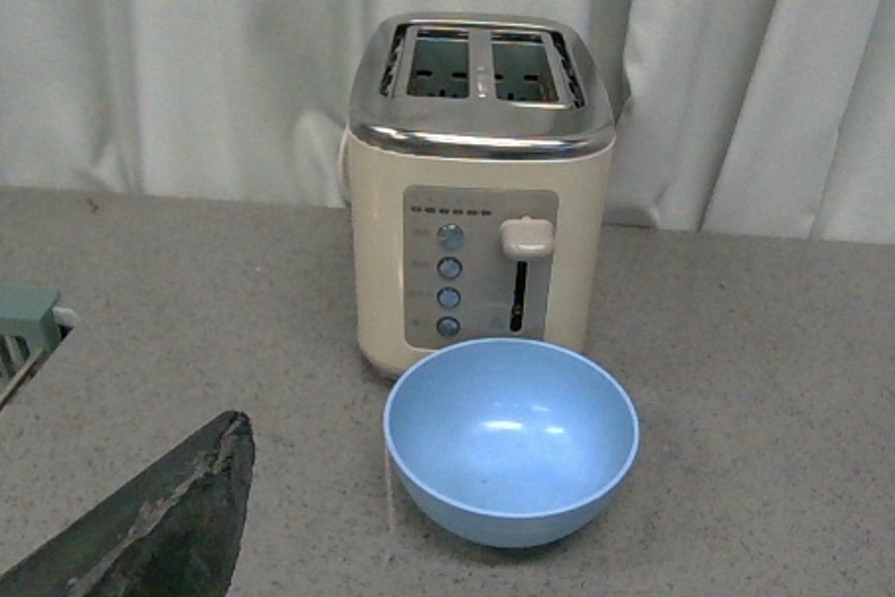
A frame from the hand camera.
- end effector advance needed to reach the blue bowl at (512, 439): 292mm
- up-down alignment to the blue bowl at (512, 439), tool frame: down: 244mm
